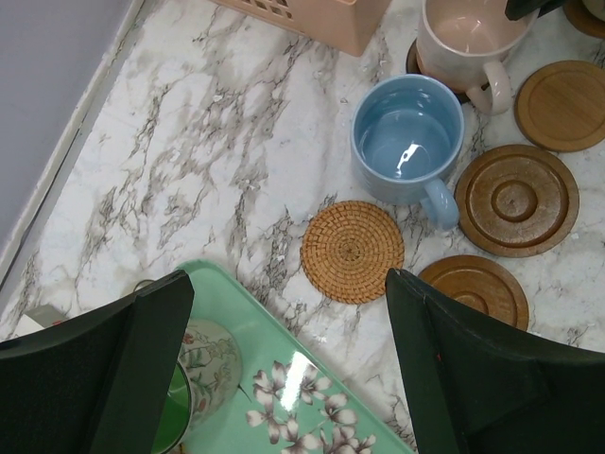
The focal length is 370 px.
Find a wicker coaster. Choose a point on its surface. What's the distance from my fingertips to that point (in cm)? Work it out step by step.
Where the fingertips would meet: pixel (287, 278), depth ≈ 14.9 cm
Wicker coaster: pixel (354, 241), depth ≈ 38.7 cm
Ahead = object depth - fingertip depth = 38.7 - 14.9 = 23.8 cm
Right of the fingertips ≈ 5.7 cm
Down from the fingertips ≈ -0.8 cm
Distance = √(ahead² + right² + down²) = √(23.8² + 5.7² + (-0.8)²) = 24.5 cm
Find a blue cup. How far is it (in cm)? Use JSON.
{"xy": [408, 122], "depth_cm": 36.3}
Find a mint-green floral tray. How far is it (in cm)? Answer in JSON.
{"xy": [293, 409], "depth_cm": 38.8}
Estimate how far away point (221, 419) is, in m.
0.404
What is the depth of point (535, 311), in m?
0.351
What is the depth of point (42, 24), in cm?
40.8
